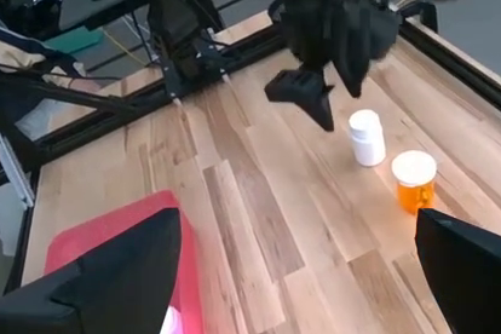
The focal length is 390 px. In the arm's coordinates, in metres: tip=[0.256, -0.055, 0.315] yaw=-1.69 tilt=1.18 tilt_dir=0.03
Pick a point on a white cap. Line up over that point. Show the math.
White cap: at (414, 166)
Spot straight below the gripper: below the image
Error right in the image ≈ 0.066 m
Error up in the image ≈ 0.230 m
Image right, in the arm's axes = (cos(yaw), sin(yaw)) = (cos(-1.69), sin(-1.69)) = (-0.119, -0.993)
Image up, in the arm's axes = (-sin(yaw), cos(yaw)) = (0.993, -0.119)
Move = error right × image right + error up × image up = 0.066 × (-0.119, -0.993) + 0.230 × (0.993, -0.119) = (0.221, -0.093) m
Goal = tip + move = (0.256, -0.055) + (0.221, -0.093) = (0.477, -0.148) m
Distance to move = √(0.221² + (-0.093)²) = 0.240 m
Lined up already (within 0.02 m)? 0.240 ≥ 0.02, so no
